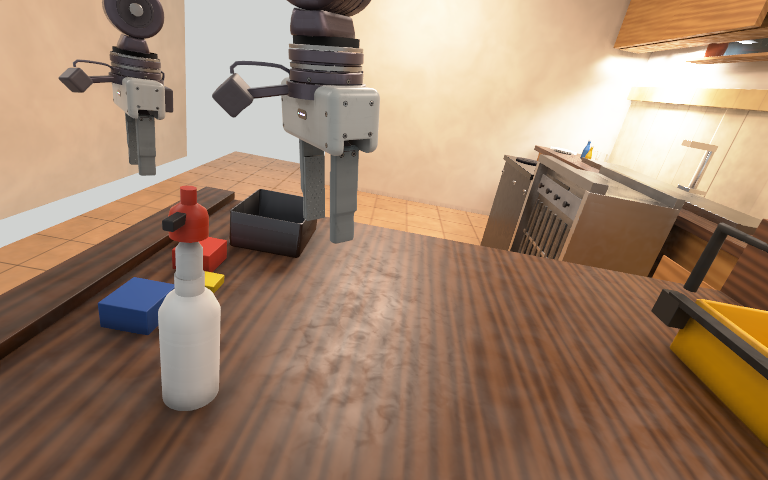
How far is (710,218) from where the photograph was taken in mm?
2017

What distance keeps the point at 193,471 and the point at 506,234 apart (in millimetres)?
2795

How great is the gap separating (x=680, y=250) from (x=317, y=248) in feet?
6.573

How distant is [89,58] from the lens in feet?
9.705

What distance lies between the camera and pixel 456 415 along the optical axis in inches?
22.23

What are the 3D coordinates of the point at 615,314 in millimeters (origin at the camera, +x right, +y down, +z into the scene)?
(571, 184, 954)

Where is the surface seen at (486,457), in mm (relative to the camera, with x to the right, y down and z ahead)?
(135, 286, 508)

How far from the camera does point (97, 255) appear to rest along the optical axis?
2.409 feet

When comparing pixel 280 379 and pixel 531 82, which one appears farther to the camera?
pixel 531 82

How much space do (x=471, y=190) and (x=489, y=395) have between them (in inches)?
160.40

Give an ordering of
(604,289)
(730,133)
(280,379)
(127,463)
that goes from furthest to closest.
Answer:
(730,133) > (604,289) > (280,379) > (127,463)

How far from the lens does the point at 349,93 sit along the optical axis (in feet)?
0.986

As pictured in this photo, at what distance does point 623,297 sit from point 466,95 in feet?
11.532

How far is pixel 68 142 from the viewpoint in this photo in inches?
114.59

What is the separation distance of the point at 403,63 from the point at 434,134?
802mm

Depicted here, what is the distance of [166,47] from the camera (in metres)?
3.861

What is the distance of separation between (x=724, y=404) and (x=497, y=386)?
44.0cm

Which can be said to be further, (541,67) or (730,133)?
(541,67)

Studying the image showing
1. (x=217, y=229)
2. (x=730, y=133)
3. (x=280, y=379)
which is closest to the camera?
(x=280, y=379)

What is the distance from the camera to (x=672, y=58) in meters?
3.559

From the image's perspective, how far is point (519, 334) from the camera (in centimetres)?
79.3

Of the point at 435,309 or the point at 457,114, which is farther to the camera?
the point at 457,114

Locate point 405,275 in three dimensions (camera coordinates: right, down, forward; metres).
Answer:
(0.052, 0.086, 0.943)
